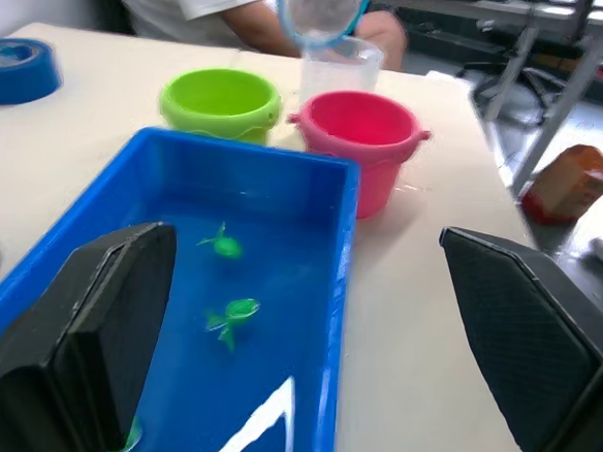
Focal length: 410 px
Q: In the actual world, pixel <321, 366> is how far from pixel <181, 93>?
A: About 33.4 centimetres
Q: Which sits in front relative to the camera, pixel <181, 93> or pixel <503, 295>?
A: Pixel <503, 295>
Q: So how far away from us is pixel <177, 111> in this picture?
A: About 37.6 centimetres
Q: whats closer to the camera pixel <255, 121> or pixel <91, 402>
A: Pixel <91, 402>
Q: How far from the camera would you say pixel <148, 359> is?
A: About 8.3 centimetres
Q: Tell me how far into the scene pixel <321, 366> sits, measured from the camera.
A: About 20.3 centimetres
